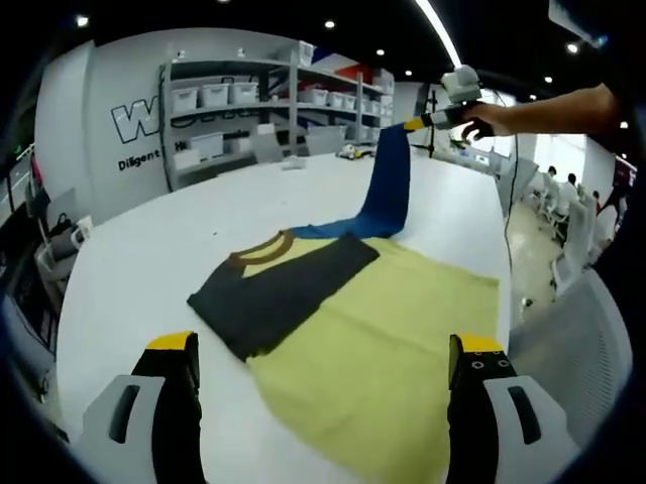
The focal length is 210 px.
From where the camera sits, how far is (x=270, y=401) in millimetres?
162

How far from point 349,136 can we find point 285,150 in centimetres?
178.8

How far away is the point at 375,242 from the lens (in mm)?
414

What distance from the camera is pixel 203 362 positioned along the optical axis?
7.48 inches

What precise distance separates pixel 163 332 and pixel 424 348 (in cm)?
34.6

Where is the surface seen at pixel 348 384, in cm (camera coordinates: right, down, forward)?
(2.2, 14.6, 18.4)

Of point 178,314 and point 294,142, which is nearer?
point 178,314

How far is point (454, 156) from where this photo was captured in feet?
8.64

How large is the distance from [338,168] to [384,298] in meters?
0.85

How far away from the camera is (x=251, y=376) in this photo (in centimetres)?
18.6

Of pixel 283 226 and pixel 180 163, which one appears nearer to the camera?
pixel 283 226

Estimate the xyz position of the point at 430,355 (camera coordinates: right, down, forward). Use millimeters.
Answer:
(122, 134, 206)

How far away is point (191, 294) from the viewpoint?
277 millimetres

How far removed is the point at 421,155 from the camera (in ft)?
5.86

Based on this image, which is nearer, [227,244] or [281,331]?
[281,331]

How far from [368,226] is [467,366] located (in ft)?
1.35

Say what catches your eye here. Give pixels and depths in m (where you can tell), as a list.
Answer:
- brown collar (264, 249): 0.395 m
- yellow garment (394, 343): 0.227 m
- grey mesh chair (580, 343)
- black sleeve (283, 287): 0.303 m
- white table (131, 262)

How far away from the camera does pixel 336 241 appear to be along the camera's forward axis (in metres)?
0.42
